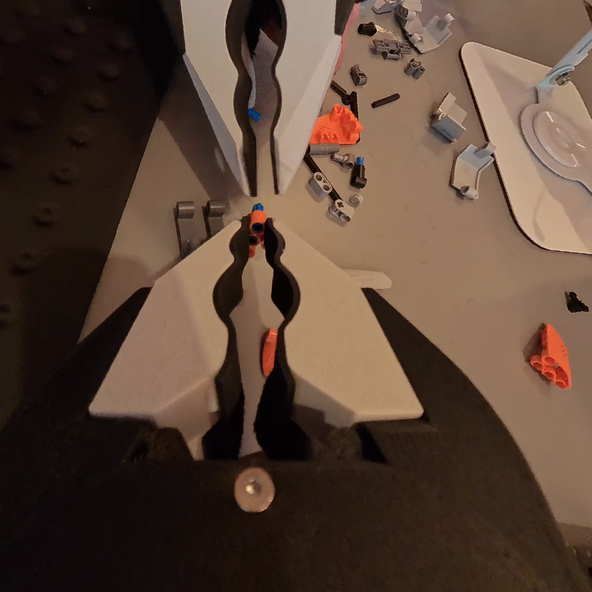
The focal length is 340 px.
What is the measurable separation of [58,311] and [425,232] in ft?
0.744

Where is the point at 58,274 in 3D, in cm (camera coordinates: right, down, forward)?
(-9.9, -1.0, 12.9)

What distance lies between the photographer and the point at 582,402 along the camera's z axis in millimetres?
266

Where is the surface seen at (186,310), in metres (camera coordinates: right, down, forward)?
(-0.029, 0.003, 0.084)

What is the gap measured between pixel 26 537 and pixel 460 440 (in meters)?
0.068

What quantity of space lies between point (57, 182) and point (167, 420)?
0.429ft

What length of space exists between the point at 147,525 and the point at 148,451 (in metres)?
0.015

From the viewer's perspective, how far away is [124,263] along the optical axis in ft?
0.520

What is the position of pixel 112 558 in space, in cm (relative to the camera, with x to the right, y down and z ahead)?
(-2.4, 3.2, 4.5)

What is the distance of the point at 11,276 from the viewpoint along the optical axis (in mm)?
121

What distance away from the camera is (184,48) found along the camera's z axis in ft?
0.407

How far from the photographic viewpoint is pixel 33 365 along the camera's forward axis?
12.1cm

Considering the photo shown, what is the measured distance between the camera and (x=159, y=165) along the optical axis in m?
0.176

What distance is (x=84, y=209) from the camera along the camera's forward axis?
138 millimetres

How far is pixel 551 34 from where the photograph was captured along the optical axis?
0.421 metres

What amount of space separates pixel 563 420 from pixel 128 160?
31.0cm

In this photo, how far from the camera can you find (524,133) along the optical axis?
0.321 m

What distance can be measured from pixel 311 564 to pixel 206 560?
1.3cm
